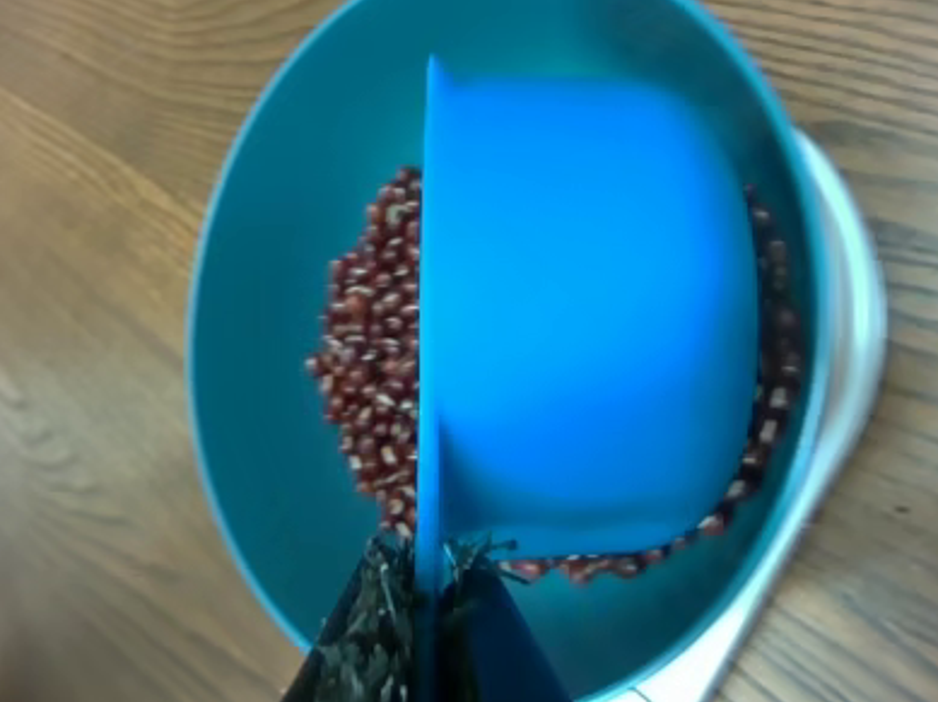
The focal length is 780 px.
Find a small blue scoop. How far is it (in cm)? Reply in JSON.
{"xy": [589, 283], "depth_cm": 10.2}
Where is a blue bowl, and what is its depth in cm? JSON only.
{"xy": [546, 8], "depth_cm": 18.4}
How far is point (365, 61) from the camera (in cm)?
20.8
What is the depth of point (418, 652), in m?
0.069
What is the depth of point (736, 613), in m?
0.206
